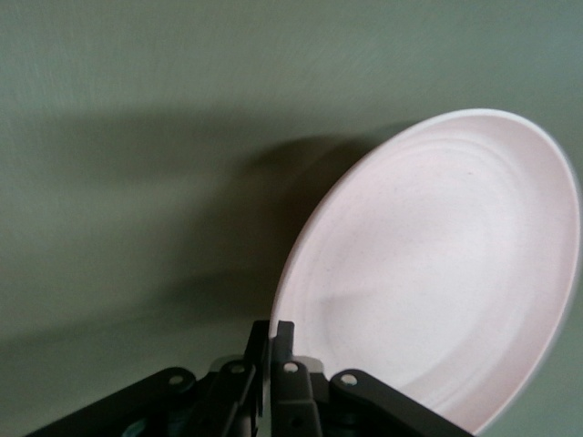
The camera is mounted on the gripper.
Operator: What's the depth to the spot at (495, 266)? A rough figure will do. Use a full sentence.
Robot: From the look of it, the spot at (495, 266) is 210 mm from the camera.
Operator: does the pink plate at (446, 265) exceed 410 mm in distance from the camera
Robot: no
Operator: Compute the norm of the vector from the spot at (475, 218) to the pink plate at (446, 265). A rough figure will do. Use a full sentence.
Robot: The distance of the spot at (475, 218) from the pink plate at (446, 265) is about 31 mm.
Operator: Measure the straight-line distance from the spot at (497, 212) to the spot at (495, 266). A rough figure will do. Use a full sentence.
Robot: The vector from the spot at (497, 212) to the spot at (495, 266) has a length of 36 mm.
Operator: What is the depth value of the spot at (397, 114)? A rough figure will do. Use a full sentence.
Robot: The spot at (397, 114) is at a depth of 211 mm.
